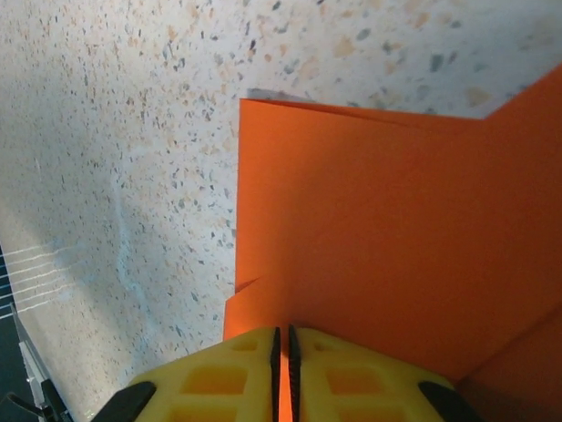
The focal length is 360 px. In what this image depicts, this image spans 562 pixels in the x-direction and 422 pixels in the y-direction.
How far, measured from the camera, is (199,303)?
130 millimetres

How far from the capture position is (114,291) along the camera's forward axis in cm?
19.5

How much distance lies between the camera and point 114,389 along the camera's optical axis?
0.244 meters

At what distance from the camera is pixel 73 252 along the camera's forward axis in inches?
9.47

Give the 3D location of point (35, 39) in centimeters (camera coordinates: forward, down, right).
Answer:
(19.8, -9.6, -13.8)

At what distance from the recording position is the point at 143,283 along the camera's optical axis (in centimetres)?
16.3

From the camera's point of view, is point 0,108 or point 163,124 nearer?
point 163,124

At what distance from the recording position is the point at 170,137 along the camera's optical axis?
118 millimetres

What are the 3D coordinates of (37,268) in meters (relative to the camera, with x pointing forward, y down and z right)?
(0.351, 0.057, -0.243)

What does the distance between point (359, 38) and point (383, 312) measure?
2.04 inches

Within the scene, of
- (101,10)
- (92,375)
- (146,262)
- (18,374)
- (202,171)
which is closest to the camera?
(202,171)

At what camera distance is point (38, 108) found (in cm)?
22.5

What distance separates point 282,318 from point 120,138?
0.103 meters

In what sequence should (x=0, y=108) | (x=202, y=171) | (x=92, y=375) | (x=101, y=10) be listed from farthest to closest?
(x=0, y=108), (x=92, y=375), (x=101, y=10), (x=202, y=171)

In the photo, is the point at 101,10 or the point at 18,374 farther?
the point at 18,374

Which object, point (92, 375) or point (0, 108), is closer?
point (92, 375)

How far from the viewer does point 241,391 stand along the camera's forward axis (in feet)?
0.213

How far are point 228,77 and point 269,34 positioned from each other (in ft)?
0.057

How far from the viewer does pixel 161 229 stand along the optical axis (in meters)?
0.138

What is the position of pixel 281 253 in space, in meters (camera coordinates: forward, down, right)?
(0.087, 0.010, 0.000)

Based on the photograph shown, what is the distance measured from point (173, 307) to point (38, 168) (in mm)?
187
